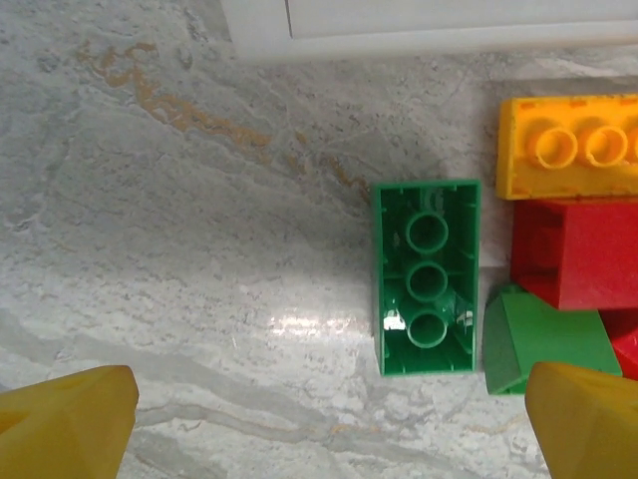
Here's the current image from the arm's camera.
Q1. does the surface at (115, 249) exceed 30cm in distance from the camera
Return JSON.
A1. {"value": false}

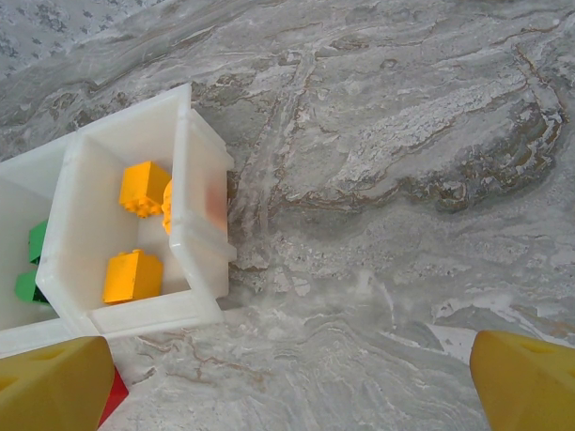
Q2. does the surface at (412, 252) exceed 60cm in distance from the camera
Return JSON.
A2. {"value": false}

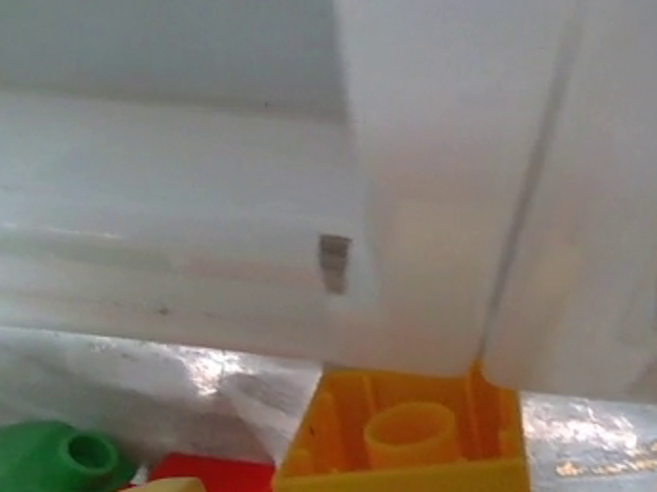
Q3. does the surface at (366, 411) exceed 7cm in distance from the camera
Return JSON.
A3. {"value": true}

